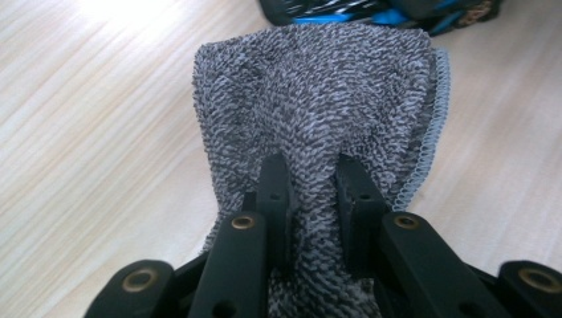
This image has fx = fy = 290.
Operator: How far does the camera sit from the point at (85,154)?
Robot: 6.5 inches
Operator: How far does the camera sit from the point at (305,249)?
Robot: 3.1 inches
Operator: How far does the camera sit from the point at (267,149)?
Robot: 4.0 inches
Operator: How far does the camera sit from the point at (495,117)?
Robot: 6.4 inches
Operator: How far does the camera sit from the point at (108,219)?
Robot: 6.0 inches
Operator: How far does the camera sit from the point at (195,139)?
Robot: 6.5 inches
